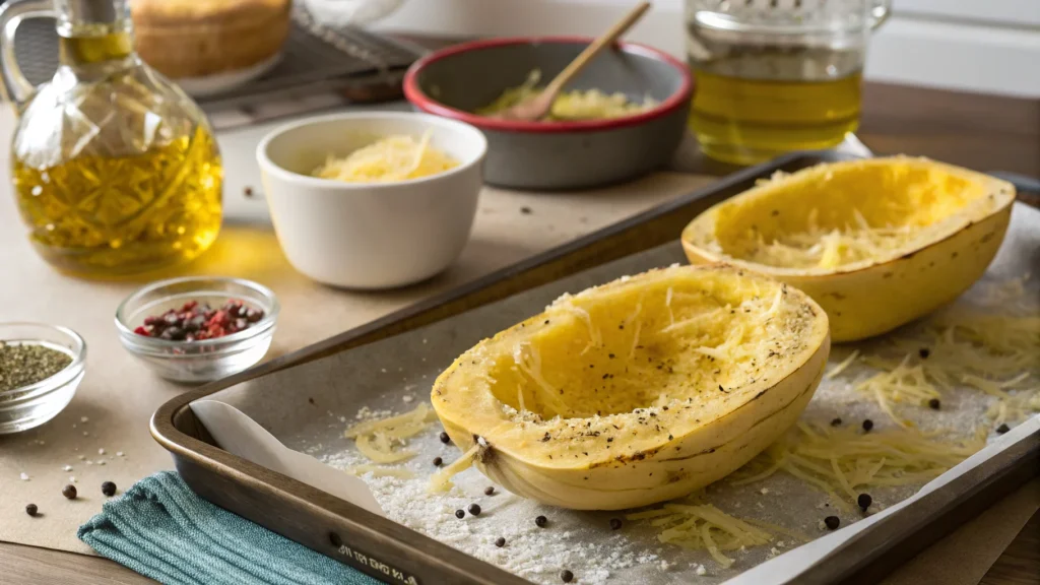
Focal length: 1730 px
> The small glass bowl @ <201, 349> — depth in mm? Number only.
838
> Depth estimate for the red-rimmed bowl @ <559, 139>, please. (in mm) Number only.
1072
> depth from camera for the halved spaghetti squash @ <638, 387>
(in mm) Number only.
800
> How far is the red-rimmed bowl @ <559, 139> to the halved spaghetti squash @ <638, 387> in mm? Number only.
308
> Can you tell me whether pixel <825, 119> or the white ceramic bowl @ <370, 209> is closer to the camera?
white ceramic bowl @ <370, 209>
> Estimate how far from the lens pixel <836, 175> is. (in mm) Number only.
958
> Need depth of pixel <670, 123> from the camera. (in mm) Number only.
1102
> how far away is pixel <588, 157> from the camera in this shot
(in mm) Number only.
1084
